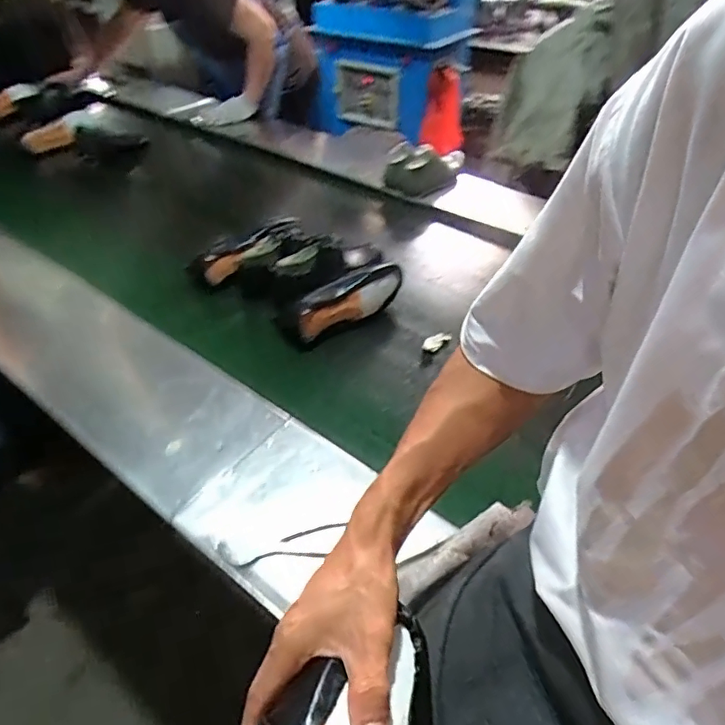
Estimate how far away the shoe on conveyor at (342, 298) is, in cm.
100.2
